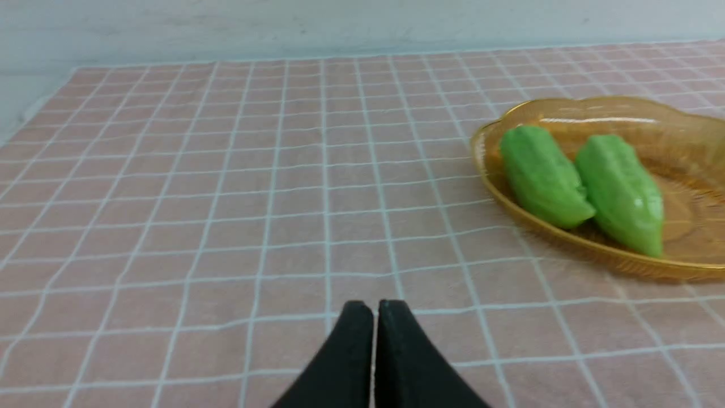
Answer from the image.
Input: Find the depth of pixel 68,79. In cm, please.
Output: I'd say 65.8 cm.
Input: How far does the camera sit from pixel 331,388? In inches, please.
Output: I'd say 3.1 in.
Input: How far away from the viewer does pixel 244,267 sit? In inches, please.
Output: Around 14.5 in.
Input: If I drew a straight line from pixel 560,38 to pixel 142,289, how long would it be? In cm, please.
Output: Just about 68.0 cm.
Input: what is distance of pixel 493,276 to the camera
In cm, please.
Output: The depth is 35.7 cm.
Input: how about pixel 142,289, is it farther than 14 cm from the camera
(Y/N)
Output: Y.
